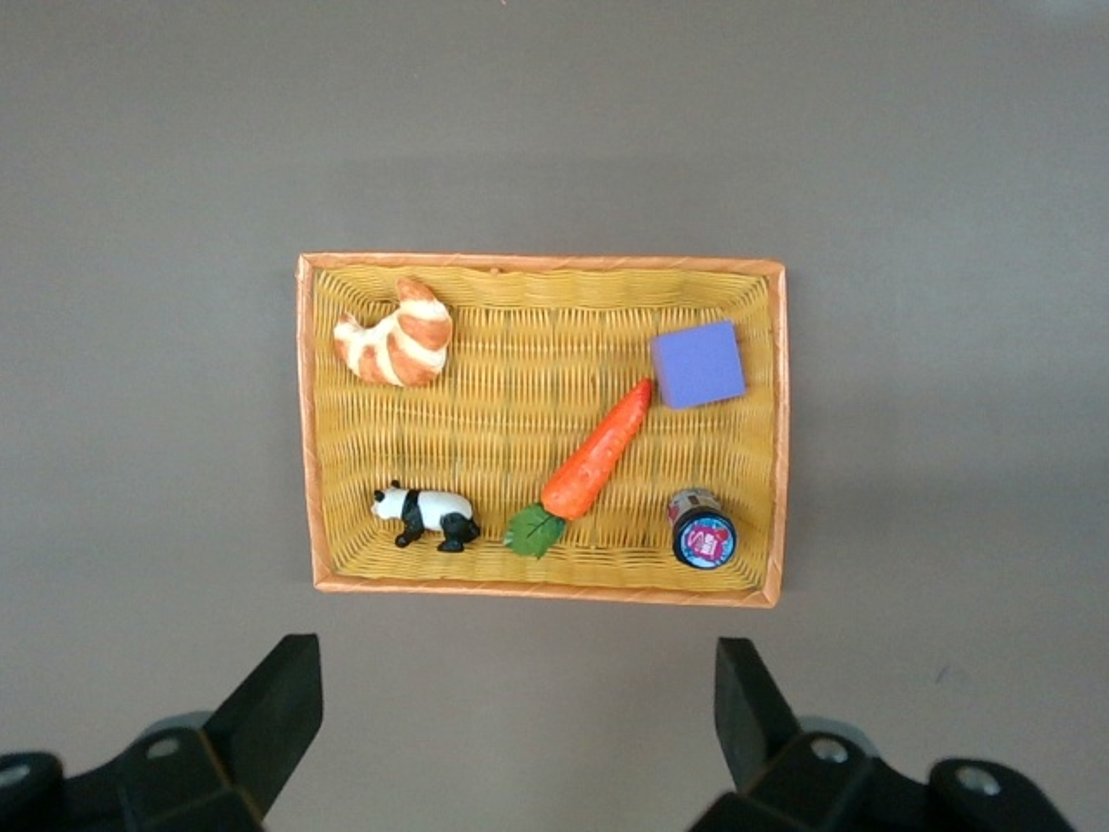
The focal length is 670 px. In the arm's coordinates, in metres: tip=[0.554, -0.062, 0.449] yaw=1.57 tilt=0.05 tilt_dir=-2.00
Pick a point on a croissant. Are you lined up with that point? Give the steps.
Croissant: pixel (402, 351)
Going straight down, the gripper lands at: (571, 463)
Offset right in the image ~ -0.139 m
Offset up in the image ~ 0.098 m
Image right, in the arm's axes = (cos(yaw), sin(yaw)) = (cos(1.57), sin(1.57)) = (0.001, 1.000)
Image up, in the arm's axes = (-sin(yaw), cos(yaw)) = (-1.000, 0.001)
Move = offset right * image right + offset up * image up = -0.139 * (0.001, 1.000) + 0.098 * (-1.000, 0.001) = (-0.098, -0.139) m
New position = tip + move = (0.554, -0.062) + (-0.098, -0.139) = (0.456, -0.201) m
Length of the move = sqrt((-0.098)**2 + (-0.139)**2) = 0.170 m
Lined up (within 0.02 m)? 0.170 >= 0.02, so no
